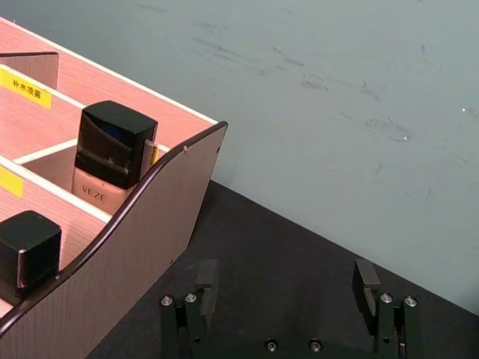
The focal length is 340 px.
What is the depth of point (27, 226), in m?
0.141
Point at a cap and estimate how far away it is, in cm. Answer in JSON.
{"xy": [114, 153], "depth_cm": 19.8}
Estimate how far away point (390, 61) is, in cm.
35.2
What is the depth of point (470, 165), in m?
0.363
